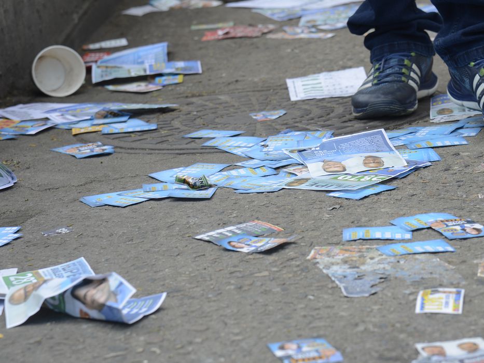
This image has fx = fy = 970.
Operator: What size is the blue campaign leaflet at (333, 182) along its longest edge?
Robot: About 0.22 m
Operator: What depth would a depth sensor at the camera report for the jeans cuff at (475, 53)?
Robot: About 2.10 m
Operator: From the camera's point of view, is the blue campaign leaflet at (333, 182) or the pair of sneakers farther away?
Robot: The pair of sneakers
